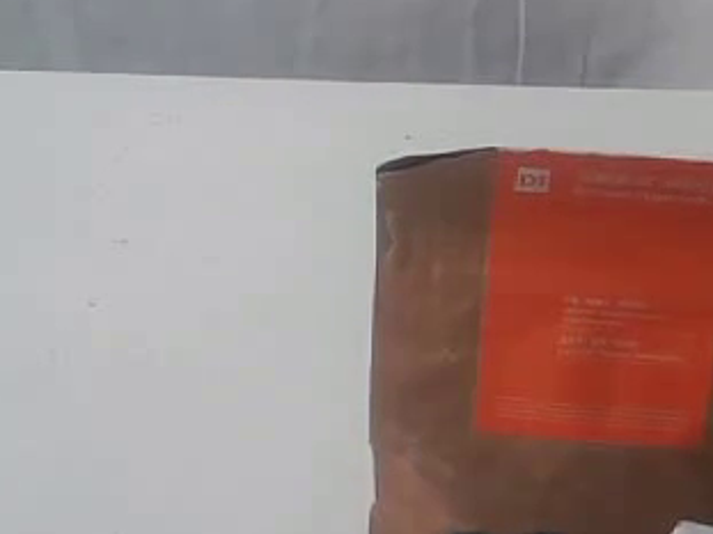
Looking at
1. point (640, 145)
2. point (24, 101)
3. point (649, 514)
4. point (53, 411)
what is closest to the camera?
point (649, 514)

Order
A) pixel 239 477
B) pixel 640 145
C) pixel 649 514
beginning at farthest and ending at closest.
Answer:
pixel 640 145 → pixel 239 477 → pixel 649 514

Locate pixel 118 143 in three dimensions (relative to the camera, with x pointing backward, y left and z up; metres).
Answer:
(-0.681, 0.136, 0.071)

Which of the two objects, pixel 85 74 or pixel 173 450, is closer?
pixel 173 450

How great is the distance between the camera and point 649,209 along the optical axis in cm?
29.2

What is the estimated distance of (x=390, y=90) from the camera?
2.437ft

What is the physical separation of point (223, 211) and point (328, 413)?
179 millimetres

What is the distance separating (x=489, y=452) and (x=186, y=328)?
9.31 inches

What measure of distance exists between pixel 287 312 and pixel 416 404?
22.4cm

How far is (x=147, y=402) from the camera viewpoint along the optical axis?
0.475 m

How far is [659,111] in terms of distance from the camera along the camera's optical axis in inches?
28.07

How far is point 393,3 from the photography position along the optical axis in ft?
2.560

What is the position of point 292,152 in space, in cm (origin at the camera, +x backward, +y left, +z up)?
(-66.8, 3.6, 6.6)

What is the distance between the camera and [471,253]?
30.0cm

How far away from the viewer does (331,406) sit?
18.52 inches

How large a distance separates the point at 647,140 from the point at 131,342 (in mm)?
340

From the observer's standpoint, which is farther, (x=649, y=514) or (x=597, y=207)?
(x=649, y=514)

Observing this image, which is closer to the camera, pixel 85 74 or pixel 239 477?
pixel 239 477

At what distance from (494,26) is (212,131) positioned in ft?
0.711

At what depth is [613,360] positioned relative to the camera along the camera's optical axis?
0.995ft

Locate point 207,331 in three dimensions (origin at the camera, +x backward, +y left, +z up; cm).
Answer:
(-51.9, 6.6, -2.9)

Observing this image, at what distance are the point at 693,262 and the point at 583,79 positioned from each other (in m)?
0.517

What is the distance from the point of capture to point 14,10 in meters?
0.820
